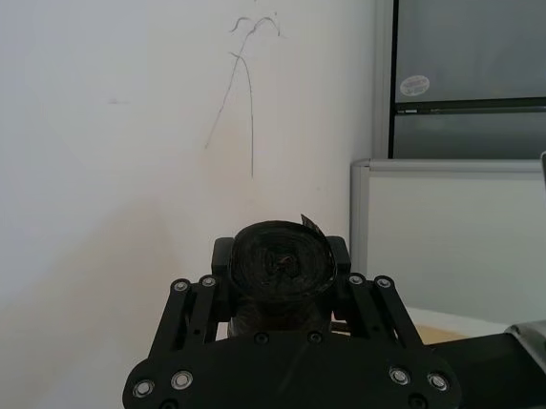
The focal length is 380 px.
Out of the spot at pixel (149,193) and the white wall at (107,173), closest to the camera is the white wall at (107,173).
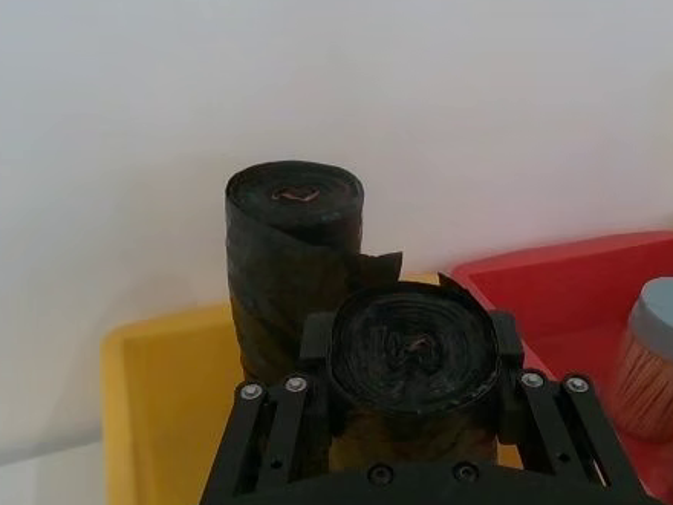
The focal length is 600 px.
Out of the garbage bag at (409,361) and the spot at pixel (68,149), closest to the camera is the garbage bag at (409,361).
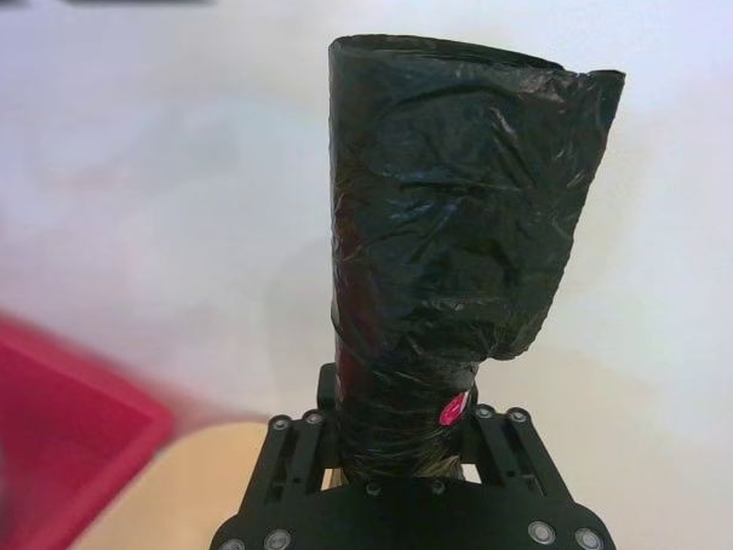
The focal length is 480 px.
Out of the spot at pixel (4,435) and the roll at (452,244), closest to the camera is the roll at (452,244).
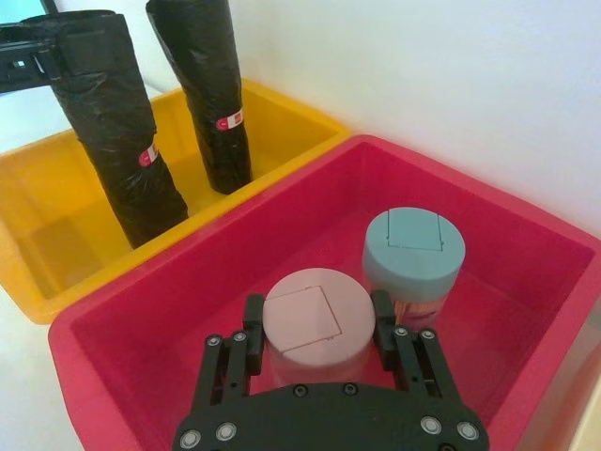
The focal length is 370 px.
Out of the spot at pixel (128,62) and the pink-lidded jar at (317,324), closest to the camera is the pink-lidded jar at (317,324).
